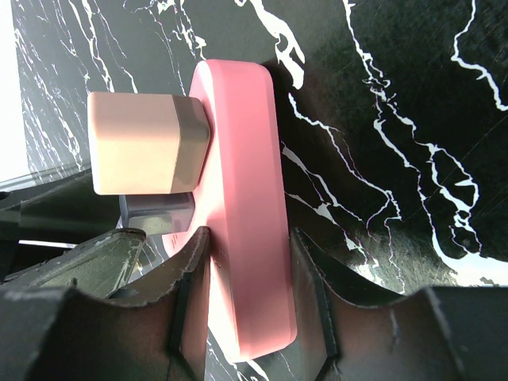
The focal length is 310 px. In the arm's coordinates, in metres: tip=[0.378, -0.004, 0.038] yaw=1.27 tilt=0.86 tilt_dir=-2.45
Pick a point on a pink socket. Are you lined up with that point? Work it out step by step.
Pink socket: pixel (239, 194)
Going straight down, the gripper lands at: (295, 211)
Offset right in the picture ≈ 0.004 m
Offset up in the picture ≈ 0.027 m
Picture right, in the arm's axes = (cos(yaw), sin(yaw)) = (cos(1.27), sin(1.27)) = (0.296, 0.955)
Picture up, in the arm's axes = (-sin(yaw), cos(yaw)) = (-0.955, 0.296)
Move = offset right × picture right + offset up × picture up = 0.004 × (0.296, 0.955) + 0.027 × (-0.955, 0.296) = (-0.025, 0.012) m
Goal = tip + move = (0.378, -0.004) + (-0.025, 0.012) = (0.353, 0.008) m
Length of the move = √((-0.025)² + 0.012²) = 0.028 m
Lined up (within 0.02 m)? 0.028 ≥ 0.02, so no
